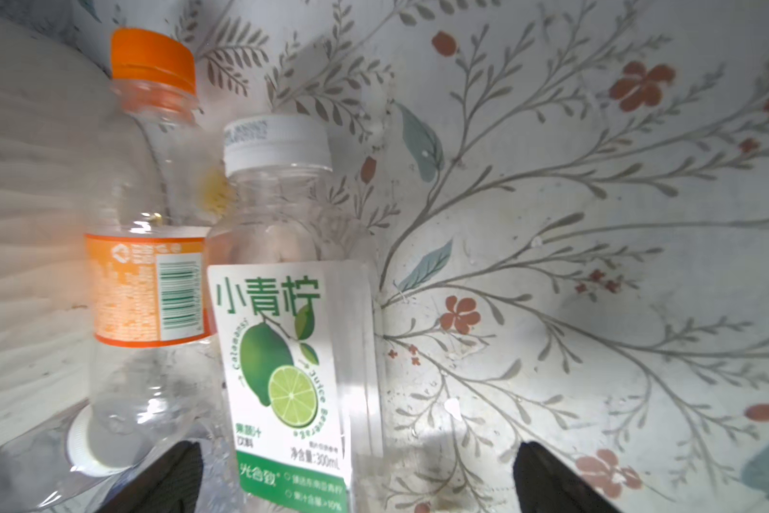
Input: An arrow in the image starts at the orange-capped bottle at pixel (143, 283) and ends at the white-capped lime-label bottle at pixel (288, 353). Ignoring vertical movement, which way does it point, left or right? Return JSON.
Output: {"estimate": "right"}
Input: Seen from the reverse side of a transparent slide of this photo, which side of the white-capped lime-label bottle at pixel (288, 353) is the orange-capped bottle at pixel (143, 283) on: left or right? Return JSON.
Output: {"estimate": "right"}
